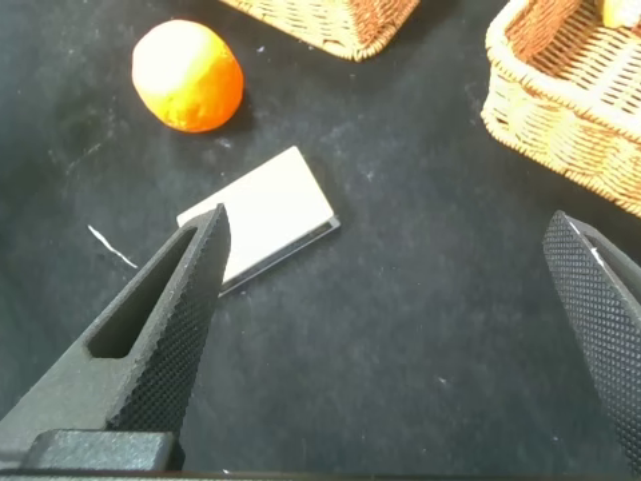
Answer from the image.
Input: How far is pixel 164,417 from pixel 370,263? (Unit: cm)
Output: 19.8 cm
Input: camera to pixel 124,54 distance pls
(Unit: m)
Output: Approximately 0.415 m.
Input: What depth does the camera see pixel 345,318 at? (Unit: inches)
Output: Depth: 10.5 in.
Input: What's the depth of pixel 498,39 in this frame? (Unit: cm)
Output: 22.1 cm or so.
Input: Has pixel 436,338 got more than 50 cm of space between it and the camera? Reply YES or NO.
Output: NO.
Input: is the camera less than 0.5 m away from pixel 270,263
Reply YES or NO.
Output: YES.
